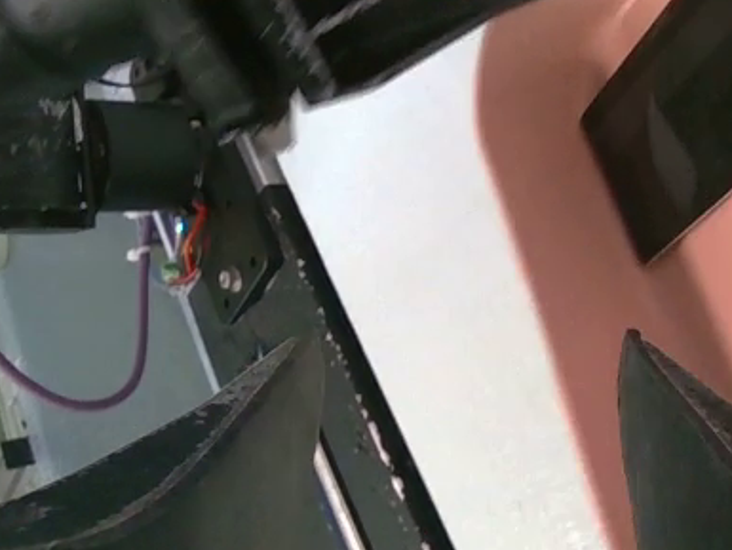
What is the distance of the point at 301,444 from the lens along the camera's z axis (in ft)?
0.437

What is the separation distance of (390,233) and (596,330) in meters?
0.176

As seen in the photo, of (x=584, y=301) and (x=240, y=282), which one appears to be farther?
(x=240, y=282)

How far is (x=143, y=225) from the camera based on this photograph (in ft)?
1.926

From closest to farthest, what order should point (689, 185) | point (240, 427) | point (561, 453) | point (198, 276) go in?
1. point (240, 427)
2. point (689, 185)
3. point (561, 453)
4. point (198, 276)

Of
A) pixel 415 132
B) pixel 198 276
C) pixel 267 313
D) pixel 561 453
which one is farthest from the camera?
pixel 198 276

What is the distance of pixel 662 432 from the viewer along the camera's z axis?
0.110 metres

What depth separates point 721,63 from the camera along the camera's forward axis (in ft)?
0.649

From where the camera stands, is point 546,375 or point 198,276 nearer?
point 546,375

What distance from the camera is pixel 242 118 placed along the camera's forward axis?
0.688 feet

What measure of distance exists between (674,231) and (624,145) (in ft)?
0.108

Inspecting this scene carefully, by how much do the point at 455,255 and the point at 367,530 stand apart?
0.494 feet

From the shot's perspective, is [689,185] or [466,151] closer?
[689,185]

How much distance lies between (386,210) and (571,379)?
0.187 m

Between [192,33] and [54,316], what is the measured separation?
24.54 inches

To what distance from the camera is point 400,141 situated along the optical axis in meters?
0.364

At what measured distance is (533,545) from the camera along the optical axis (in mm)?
317

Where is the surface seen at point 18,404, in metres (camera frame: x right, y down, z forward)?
(-0.339, 0.128, 0.863)

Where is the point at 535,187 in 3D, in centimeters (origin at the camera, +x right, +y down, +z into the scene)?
(4.8, -2.5, 22.6)

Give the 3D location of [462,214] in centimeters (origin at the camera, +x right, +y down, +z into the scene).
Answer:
(4.1, -2.5, 33.4)

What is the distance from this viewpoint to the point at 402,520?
0.381m

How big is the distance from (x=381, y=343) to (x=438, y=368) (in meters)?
0.040

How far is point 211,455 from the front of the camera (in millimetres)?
93
